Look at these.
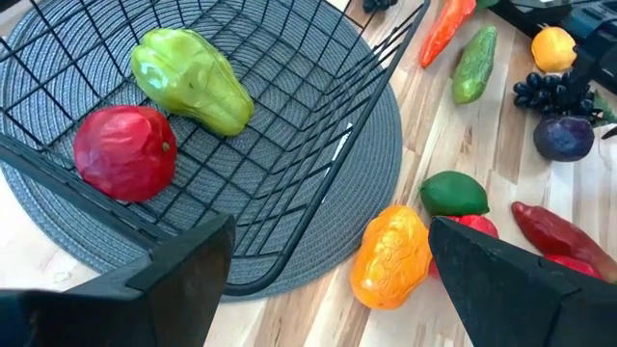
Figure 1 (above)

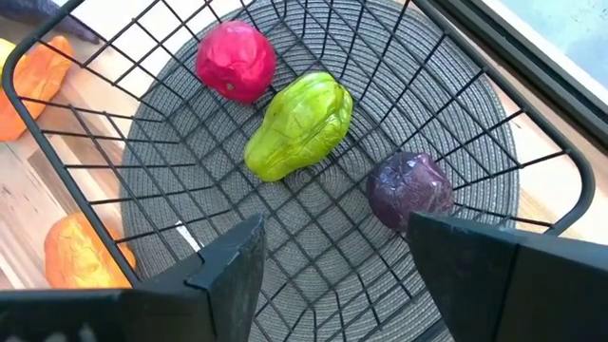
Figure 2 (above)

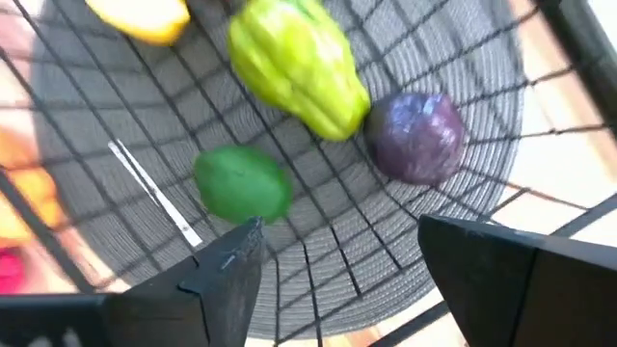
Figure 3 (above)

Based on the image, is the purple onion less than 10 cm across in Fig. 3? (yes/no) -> yes
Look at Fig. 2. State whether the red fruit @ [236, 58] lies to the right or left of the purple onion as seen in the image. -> left
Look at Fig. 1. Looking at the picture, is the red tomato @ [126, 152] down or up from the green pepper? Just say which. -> down
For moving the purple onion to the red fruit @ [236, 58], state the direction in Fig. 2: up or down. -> up
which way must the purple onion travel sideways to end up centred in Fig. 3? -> left
